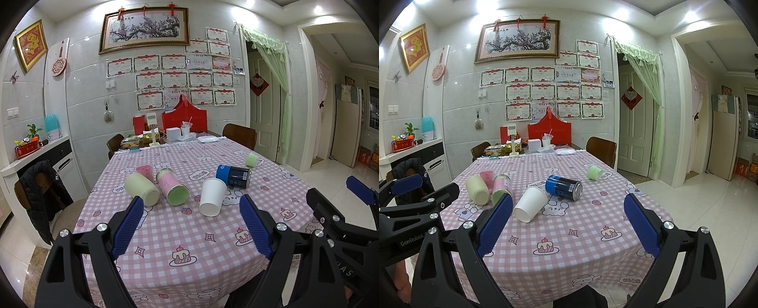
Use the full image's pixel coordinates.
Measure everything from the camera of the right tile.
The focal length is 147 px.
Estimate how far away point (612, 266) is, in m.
0.242
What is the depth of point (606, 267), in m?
0.237
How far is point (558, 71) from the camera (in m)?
1.409
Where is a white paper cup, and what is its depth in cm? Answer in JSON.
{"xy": [531, 204], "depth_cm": 35.2}
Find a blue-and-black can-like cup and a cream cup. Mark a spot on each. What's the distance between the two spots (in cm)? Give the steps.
Blue-and-black can-like cup: at (564, 187), depth ≈ 44.5 cm
Cream cup: at (477, 189), depth ≈ 38.1 cm
Difference in the image plane ≈ 26.9 cm
Depth difference = 44.5 − 38.1 = 6.4 cm
Straight-line distance = √(difference in the image plane² + depth difference²) = √(26.9² + 6.4²) = 27.7 cm
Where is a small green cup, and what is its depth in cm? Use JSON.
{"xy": [594, 172], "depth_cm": 58.6}
